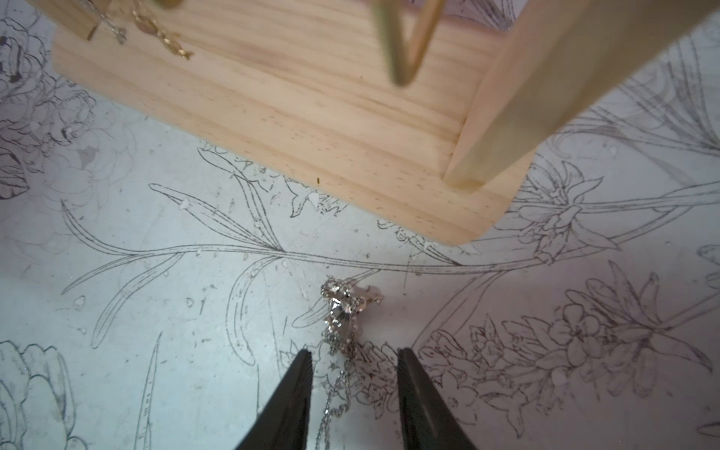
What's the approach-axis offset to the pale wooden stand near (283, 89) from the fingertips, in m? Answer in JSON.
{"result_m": 0.077}

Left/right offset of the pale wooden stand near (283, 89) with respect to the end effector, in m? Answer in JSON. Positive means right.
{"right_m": -0.036}

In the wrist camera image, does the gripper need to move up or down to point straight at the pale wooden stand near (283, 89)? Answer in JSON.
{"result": "up"}

